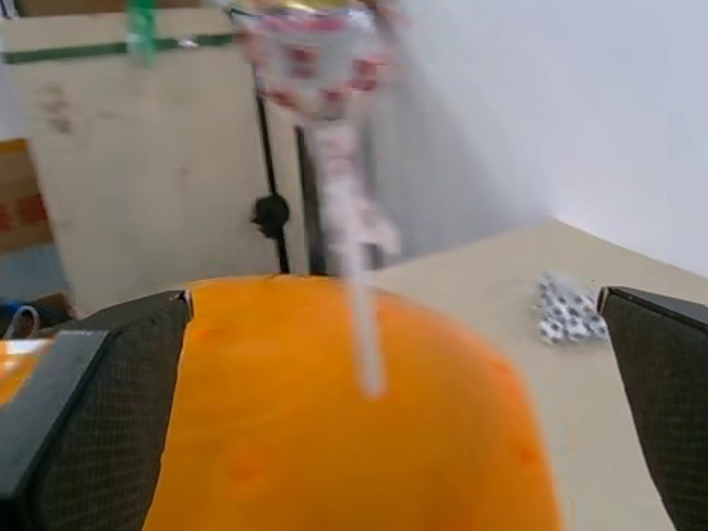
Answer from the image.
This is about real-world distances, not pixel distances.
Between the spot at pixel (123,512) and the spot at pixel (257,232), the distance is 102.2 cm.
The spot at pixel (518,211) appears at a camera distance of 89.5 cm.
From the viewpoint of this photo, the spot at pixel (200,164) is 99.7 cm away.
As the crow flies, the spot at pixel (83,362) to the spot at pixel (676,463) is 7.8 cm.
